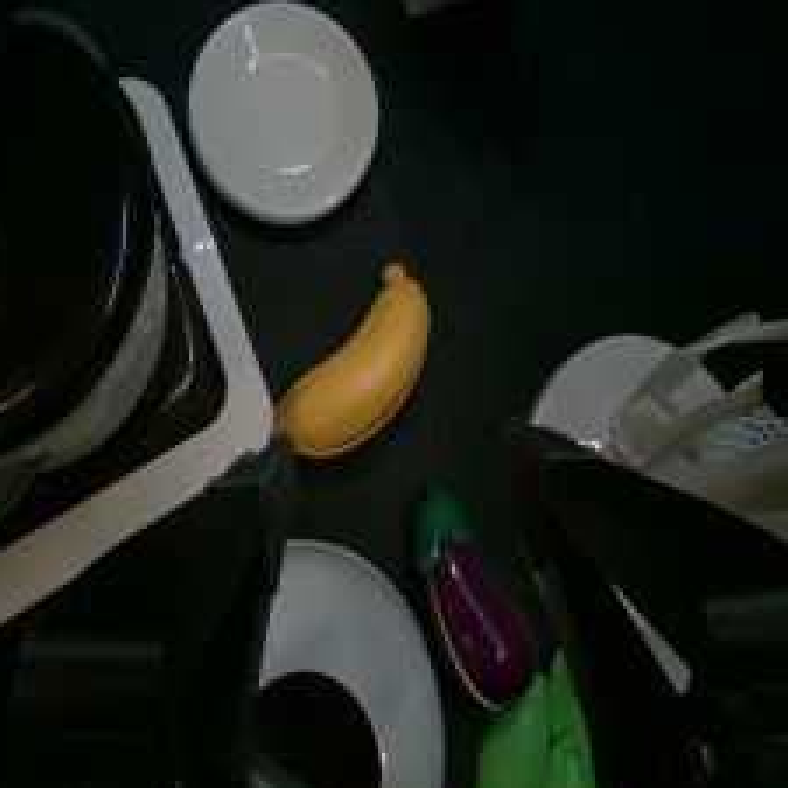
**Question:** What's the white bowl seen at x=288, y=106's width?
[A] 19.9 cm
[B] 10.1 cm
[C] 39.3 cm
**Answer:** B

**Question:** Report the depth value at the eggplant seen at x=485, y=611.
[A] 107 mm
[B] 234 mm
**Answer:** B

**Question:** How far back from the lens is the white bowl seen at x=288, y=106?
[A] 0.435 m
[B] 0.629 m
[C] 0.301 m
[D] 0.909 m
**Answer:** C

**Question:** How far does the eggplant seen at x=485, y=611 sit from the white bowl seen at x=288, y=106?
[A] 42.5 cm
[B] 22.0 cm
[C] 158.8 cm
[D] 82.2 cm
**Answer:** B

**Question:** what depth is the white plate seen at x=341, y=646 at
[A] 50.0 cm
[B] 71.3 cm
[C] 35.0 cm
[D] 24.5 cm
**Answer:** D

